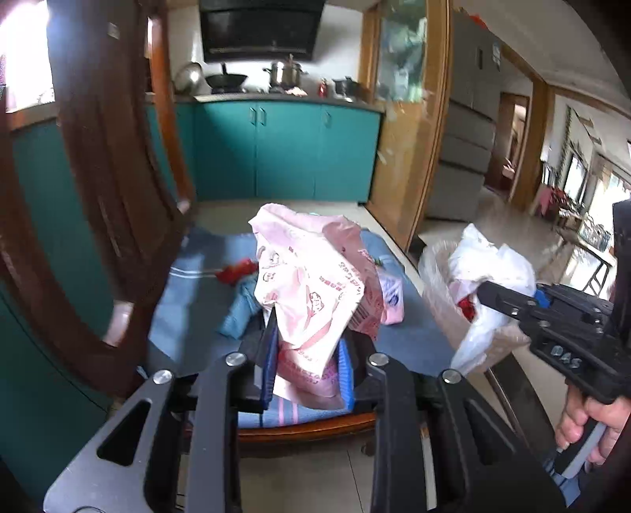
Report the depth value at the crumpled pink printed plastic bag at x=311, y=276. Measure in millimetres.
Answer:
115 millimetres
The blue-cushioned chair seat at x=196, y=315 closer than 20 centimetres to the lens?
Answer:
no
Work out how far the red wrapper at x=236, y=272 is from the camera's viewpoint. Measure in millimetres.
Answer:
351 millimetres
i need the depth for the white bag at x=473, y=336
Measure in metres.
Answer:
0.142 metres
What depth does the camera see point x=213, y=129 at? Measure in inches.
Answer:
52.2 inches
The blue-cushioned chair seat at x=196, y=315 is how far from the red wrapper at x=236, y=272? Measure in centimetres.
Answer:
8.9 centimetres
